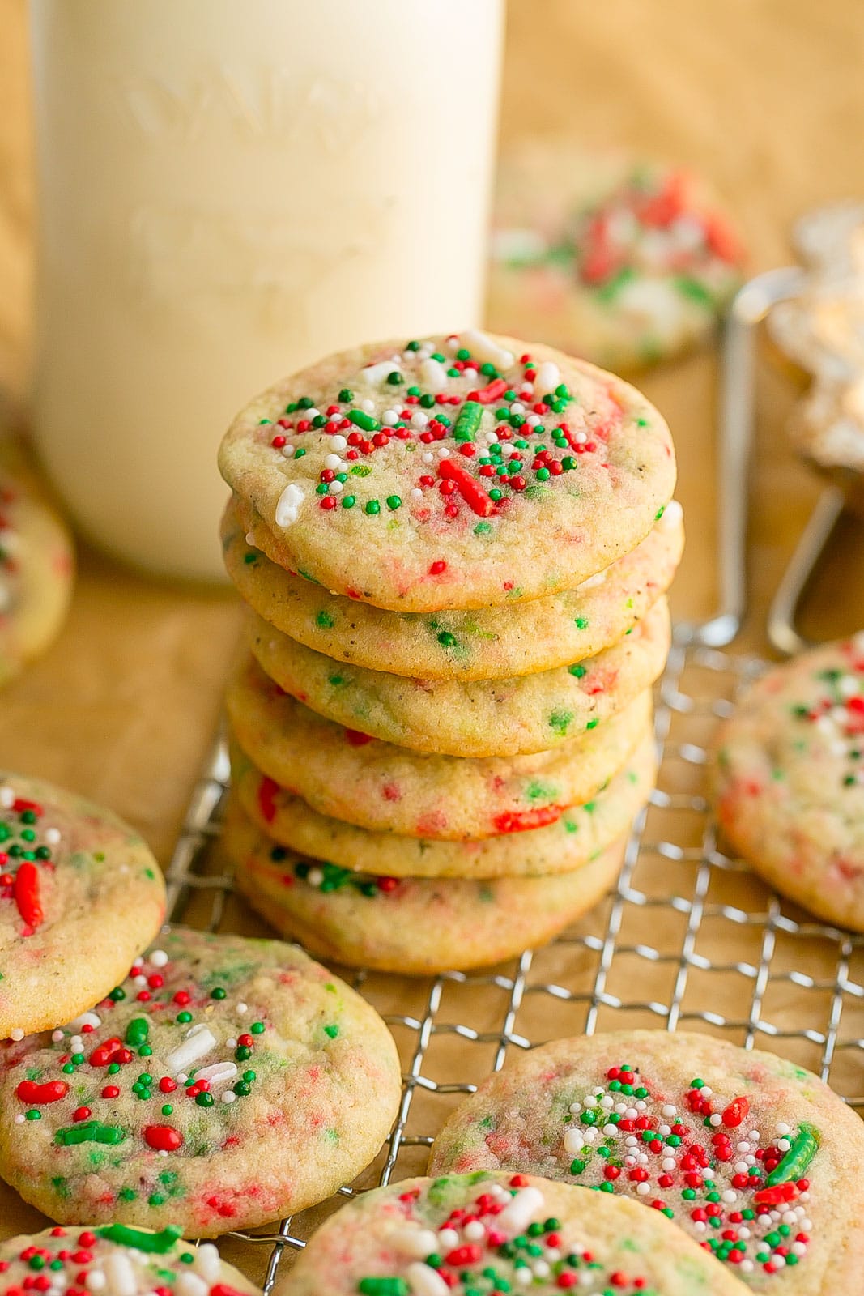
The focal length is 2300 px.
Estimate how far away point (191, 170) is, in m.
0.41
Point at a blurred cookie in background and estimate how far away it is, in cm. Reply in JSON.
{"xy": [609, 256], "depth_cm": 55.5}
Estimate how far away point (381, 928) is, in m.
0.38
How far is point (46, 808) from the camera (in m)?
0.38
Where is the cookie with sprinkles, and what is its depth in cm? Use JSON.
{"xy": [447, 628], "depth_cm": 34.4}
